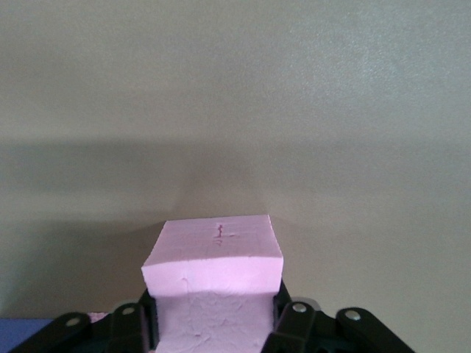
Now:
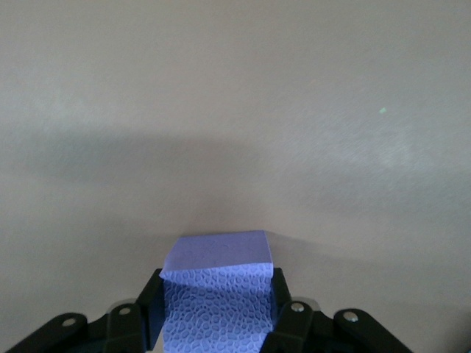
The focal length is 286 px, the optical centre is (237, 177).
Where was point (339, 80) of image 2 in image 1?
out of view
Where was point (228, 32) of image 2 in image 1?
out of view
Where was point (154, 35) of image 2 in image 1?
out of view
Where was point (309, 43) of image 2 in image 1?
out of view
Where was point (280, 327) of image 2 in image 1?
on the gripper
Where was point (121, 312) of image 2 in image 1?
on the gripper
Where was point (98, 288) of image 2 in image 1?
out of view
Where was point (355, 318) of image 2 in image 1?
on the gripper
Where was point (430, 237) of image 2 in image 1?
out of view
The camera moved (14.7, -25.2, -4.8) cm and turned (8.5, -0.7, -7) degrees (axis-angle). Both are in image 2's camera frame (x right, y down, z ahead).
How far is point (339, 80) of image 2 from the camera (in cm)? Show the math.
Same point in image 1: out of view, so can't triangulate
Depth by eye ≈ 18.7 cm
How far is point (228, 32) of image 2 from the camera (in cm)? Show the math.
Same point in image 1: out of view, so can't triangulate
Depth by eye ≈ 18.5 cm
